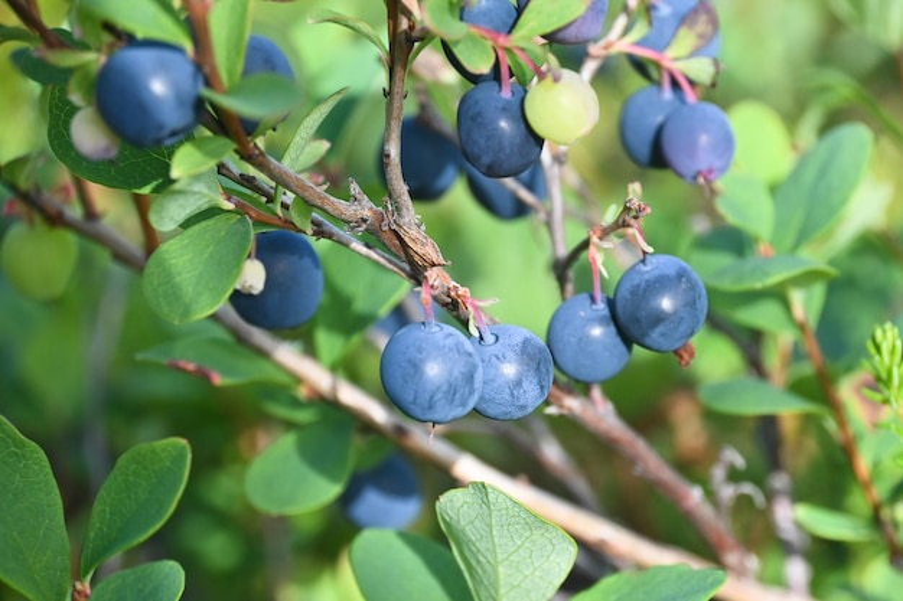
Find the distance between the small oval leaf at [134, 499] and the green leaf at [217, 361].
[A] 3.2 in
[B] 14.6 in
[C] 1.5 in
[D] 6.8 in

[C] 1.5 in

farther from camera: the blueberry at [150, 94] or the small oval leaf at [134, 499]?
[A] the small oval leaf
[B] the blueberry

[A] the small oval leaf

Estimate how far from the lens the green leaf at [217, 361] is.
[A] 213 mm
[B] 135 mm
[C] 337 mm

[A] 213 mm

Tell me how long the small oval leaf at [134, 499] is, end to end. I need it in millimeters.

17 mm

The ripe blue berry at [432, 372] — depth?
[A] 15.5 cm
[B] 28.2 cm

[A] 15.5 cm

